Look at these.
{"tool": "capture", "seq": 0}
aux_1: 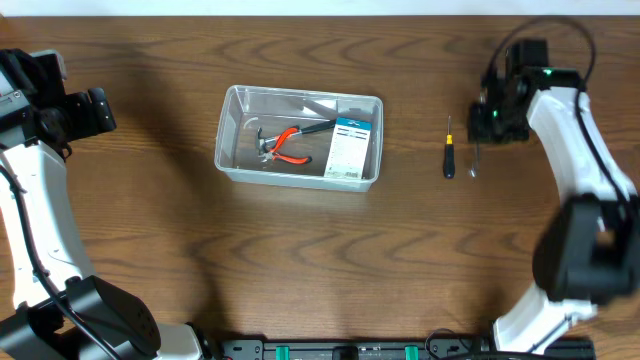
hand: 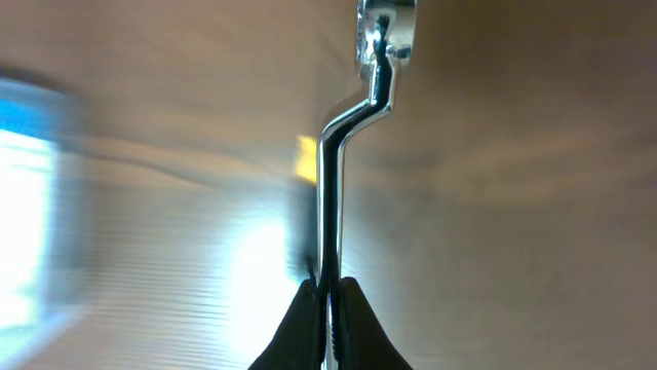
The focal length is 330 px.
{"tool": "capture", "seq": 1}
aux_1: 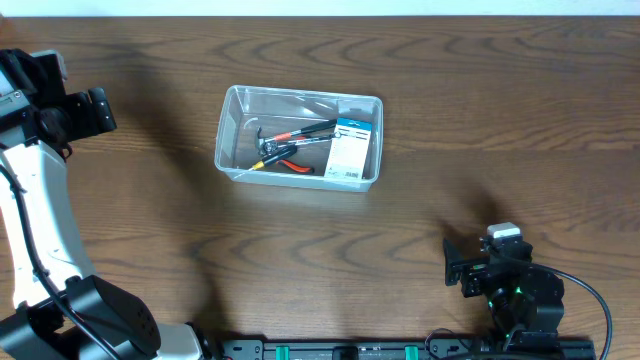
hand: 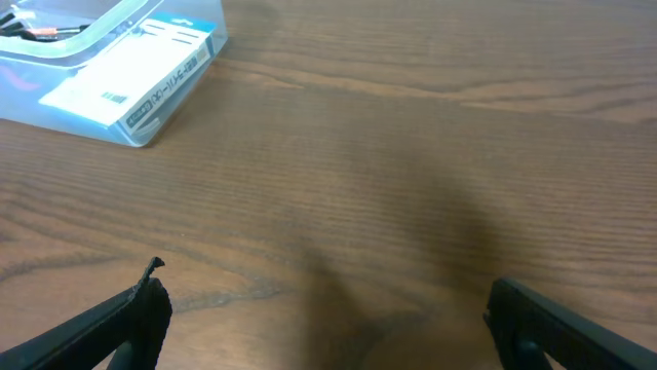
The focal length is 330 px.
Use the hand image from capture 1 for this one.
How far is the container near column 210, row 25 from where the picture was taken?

approx. 0.321 m

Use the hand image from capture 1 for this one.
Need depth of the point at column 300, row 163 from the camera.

approx. 0.254 m

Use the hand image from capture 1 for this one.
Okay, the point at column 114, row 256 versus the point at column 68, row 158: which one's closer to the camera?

the point at column 114, row 256

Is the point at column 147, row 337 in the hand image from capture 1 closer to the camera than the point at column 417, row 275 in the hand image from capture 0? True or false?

true

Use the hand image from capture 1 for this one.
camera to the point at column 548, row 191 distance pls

approx. 0.234 m

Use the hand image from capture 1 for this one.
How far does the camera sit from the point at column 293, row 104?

approx. 0.291 m

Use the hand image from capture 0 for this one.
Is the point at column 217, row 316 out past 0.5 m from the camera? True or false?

false

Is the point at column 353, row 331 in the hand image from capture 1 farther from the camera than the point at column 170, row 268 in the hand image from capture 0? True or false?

false

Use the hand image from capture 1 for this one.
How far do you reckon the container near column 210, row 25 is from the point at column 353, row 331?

approx. 0.300 m

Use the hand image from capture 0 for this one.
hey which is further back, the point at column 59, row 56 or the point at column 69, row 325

the point at column 69, row 325

